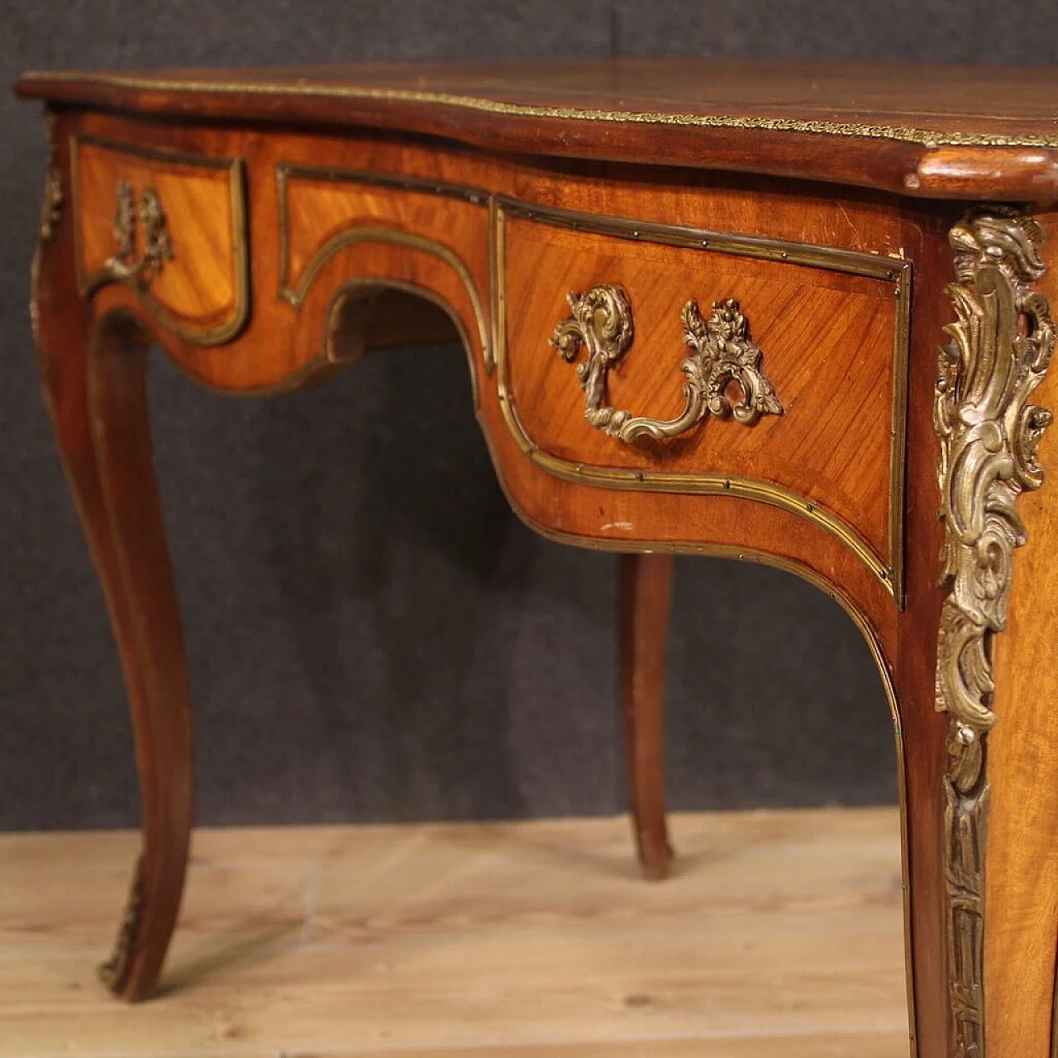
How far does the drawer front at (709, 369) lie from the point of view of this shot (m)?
1.345m
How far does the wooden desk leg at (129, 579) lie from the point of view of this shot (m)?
2.038m
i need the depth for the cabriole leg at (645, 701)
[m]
2.383m
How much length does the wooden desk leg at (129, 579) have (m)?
0.621m
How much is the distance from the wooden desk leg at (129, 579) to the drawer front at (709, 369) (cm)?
82.0cm
